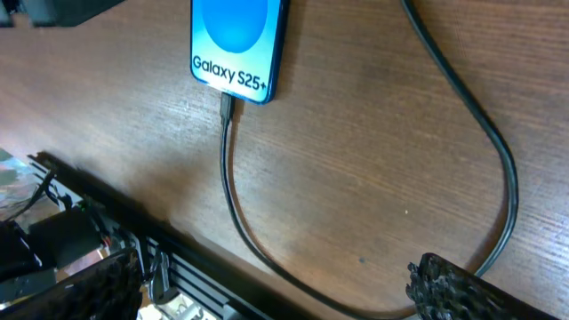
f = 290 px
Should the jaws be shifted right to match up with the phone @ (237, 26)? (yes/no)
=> no
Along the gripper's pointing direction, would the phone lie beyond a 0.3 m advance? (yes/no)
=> no
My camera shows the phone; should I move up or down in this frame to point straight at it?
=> That's a move up.
